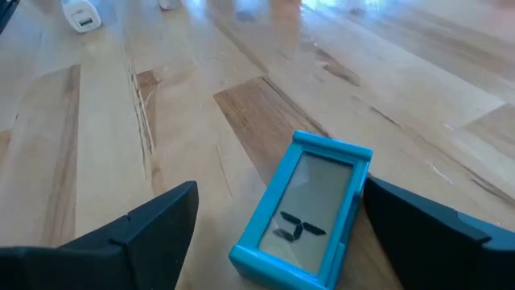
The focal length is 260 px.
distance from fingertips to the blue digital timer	2 cm
